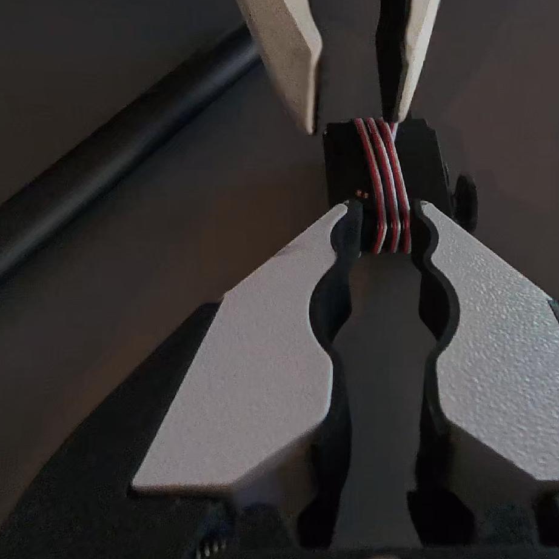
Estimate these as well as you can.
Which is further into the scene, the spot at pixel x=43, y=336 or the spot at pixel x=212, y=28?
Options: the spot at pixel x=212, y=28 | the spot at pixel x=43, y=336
the spot at pixel x=212, y=28
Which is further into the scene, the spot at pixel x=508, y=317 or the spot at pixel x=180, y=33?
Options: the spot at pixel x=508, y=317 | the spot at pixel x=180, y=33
the spot at pixel x=180, y=33
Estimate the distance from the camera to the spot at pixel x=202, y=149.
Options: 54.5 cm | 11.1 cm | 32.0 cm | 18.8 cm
18.8 cm
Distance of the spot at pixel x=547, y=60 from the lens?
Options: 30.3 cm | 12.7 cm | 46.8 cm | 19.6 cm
19.6 cm
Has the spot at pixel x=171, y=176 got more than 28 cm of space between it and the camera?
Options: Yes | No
No
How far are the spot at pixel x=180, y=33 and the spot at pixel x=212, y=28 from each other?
1.2 cm.
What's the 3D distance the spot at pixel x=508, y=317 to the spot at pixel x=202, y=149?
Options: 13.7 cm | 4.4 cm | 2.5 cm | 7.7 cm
13.7 cm
